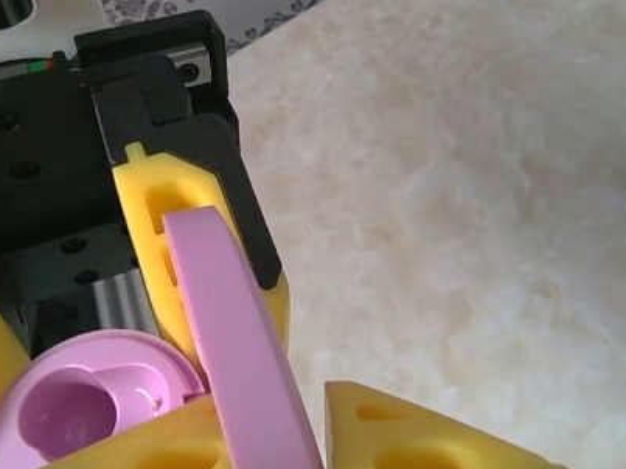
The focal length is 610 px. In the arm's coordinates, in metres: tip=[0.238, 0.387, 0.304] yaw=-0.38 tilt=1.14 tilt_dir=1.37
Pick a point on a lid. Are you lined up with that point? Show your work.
Lid: pixel (247, 392)
Spot straight below the gripper: (305, 411)
Gap right in the image ≈ 0.005 m, ignoring height (the point only appears left of the landing spot because of the viewpoint)
Gap up in the image ≈ -0.007 m, ignoring height (the point only appears above the landing spot because of the viewpoint)
Image right, in the arm's axes = (cos(yaw), sin(yaw)) = (cos(-0.38), sin(-0.38)) = (0.929, -0.371)
Image up, in the arm's axes = (-sin(yaw), cos(yaw)) = (0.371, 0.929)
Move = gap right × image right + gap up × image up = 0.005 × (0.929, -0.371) + (-0.007) × (0.371, 0.929) = (0.002, -0.008) m
Goal = tip + move = (0.238, 0.387) + (0.002, -0.008) = (0.240, 0.379) m
Length of the move = √(0.002² + (-0.008)²) = 0.008 m
Lined up (within 0.02 m)? 0.008 < 0.02, so yes
